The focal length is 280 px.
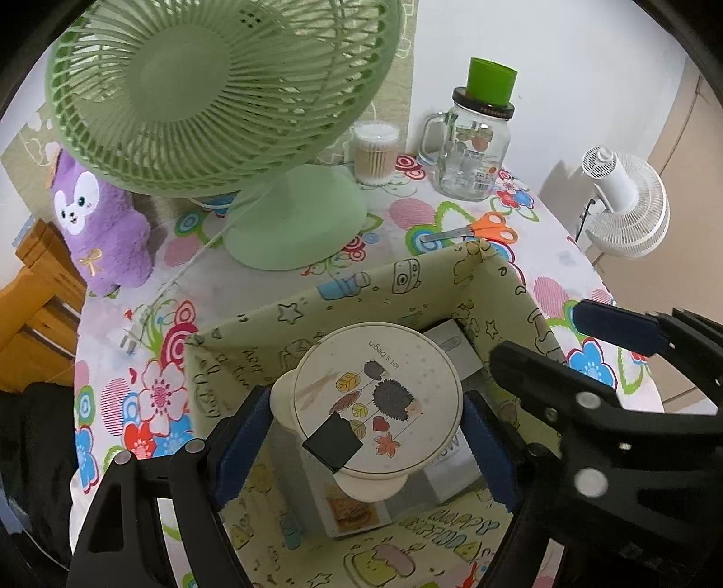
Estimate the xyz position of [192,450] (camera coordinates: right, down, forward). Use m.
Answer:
(-0.054, 0.043, 0.068)

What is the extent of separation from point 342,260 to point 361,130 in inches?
6.76

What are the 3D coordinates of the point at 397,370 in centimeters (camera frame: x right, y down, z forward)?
(1.5, 2.4, 11.9)

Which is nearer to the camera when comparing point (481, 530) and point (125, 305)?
point (481, 530)

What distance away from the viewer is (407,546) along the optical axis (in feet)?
0.349

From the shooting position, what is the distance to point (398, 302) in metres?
0.166

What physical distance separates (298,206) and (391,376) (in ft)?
0.775

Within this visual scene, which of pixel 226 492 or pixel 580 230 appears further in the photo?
pixel 580 230

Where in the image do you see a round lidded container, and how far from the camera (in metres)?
[377,398], 0.110 metres

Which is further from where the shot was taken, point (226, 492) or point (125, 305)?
point (125, 305)

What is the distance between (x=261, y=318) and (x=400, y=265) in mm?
79

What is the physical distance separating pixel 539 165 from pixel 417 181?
420 millimetres

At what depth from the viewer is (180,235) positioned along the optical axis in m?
0.302

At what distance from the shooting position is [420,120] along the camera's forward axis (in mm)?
342

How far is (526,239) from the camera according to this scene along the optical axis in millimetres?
297

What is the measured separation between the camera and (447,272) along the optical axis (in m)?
0.160

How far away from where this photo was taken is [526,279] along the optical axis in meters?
0.268

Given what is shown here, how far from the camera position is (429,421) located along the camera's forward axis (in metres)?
0.103
